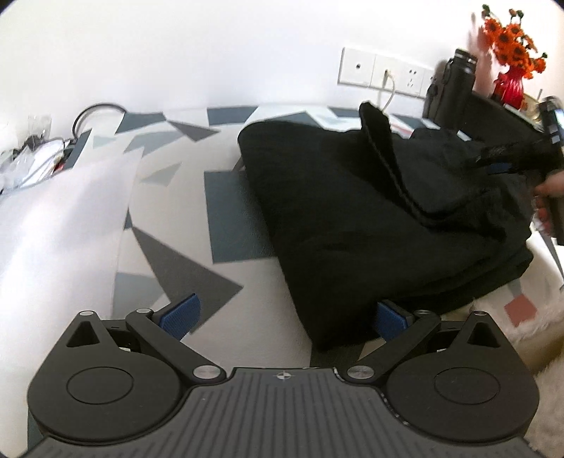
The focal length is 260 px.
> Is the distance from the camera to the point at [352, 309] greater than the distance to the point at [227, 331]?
No
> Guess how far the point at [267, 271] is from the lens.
The camera's distance to the point at [267, 271] comes out to 21.1 centimetres.
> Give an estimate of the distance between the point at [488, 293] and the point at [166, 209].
A string stretched from the point at [488, 293] to the point at [166, 209] would measure 34.4 centimetres.
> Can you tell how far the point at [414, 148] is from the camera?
The scene depth at the point at [414, 148] is 34.0 centimetres.
